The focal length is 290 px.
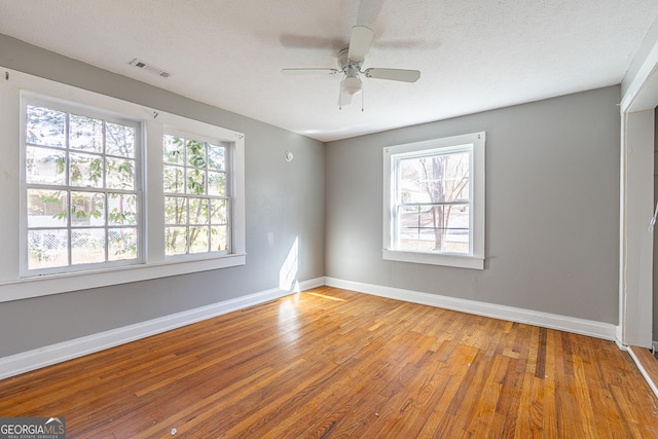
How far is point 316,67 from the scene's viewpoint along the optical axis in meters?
2.56

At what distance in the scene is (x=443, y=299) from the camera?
12.6 ft

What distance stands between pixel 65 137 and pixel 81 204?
1.92ft

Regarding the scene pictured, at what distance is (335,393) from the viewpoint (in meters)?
1.98

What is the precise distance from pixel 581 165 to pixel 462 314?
6.90ft

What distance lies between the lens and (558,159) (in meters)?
3.09

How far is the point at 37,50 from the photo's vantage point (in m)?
2.27

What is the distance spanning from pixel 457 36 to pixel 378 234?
2.87m

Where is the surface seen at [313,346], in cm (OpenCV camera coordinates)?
(-15, 119, 267)

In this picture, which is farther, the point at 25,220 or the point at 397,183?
the point at 397,183

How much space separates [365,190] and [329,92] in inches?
75.7

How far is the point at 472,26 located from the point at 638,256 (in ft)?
8.24

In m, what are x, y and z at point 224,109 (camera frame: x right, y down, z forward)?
(-1.31, -1.38, 3.57)

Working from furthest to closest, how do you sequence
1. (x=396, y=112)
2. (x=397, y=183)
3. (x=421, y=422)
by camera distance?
1. (x=397, y=183)
2. (x=396, y=112)
3. (x=421, y=422)

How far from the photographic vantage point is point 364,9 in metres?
1.83

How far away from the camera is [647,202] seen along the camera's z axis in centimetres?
254

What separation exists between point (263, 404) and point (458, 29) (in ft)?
9.44

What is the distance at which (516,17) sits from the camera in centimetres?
189

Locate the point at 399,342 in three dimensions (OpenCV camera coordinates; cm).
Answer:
(69, 120, 278)

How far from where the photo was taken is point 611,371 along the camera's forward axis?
2.24 metres

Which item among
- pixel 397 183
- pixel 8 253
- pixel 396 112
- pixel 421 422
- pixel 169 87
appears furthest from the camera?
pixel 397 183

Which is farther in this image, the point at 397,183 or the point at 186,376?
the point at 397,183

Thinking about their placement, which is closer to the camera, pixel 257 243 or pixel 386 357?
pixel 386 357
